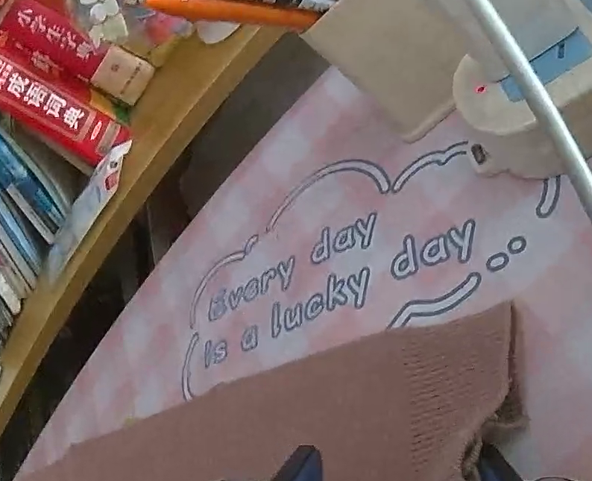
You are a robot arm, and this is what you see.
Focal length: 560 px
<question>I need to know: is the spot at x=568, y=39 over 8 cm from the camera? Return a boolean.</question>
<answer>true</answer>
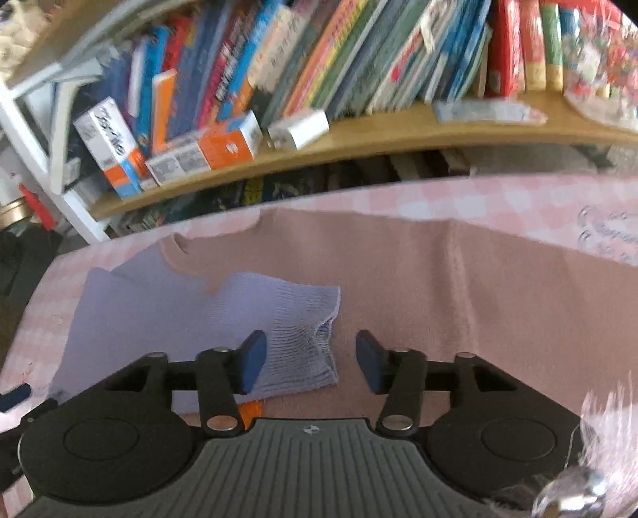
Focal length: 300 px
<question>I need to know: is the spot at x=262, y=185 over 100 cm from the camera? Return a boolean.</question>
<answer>false</answer>
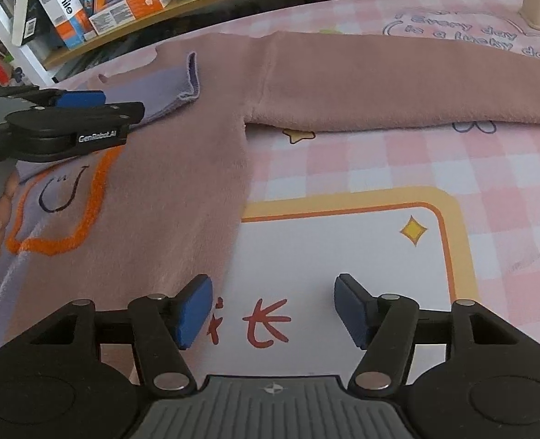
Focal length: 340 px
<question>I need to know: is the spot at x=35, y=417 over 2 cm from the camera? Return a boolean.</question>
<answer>true</answer>
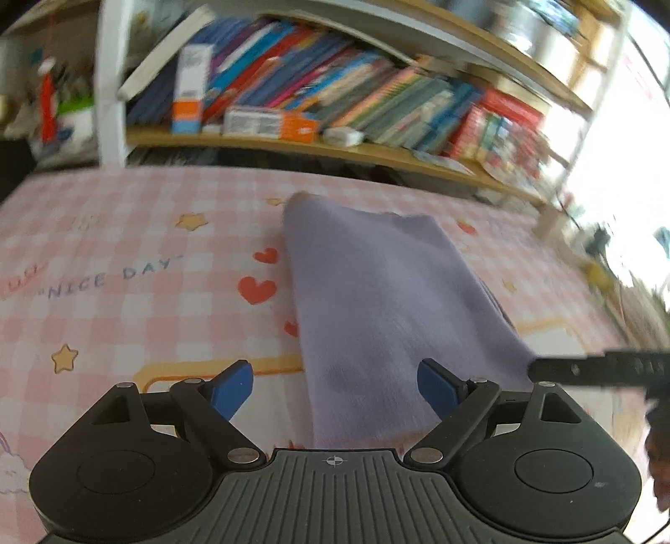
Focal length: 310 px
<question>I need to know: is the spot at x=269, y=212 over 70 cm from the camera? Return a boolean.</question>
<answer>false</answer>
